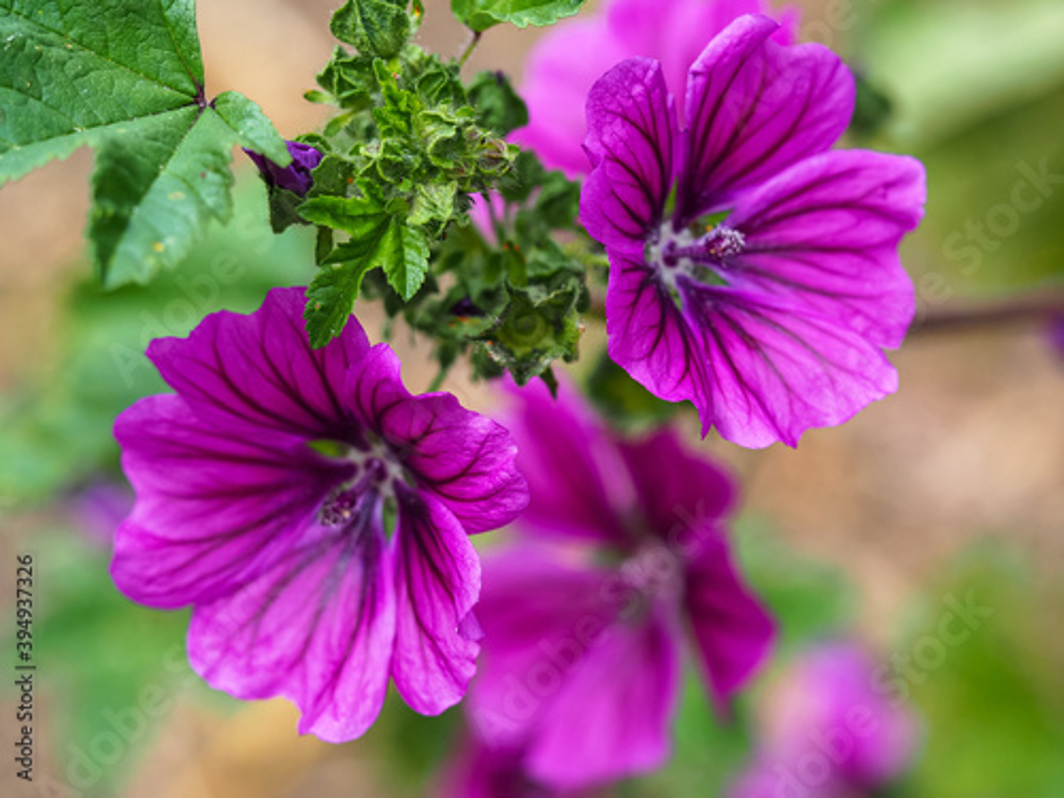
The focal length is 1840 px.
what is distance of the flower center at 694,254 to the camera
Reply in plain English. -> 187 mm.
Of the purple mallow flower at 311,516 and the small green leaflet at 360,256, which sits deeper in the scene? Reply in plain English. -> The purple mallow flower, by depth.
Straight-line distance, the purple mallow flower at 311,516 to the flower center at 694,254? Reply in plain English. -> It comes to 47 mm.
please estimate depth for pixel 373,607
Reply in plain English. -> Maybe 177 mm.
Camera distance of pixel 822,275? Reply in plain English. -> About 183 mm.
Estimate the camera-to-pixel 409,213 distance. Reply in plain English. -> Looks like 162 mm.
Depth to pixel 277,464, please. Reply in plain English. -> It's about 183 mm away.
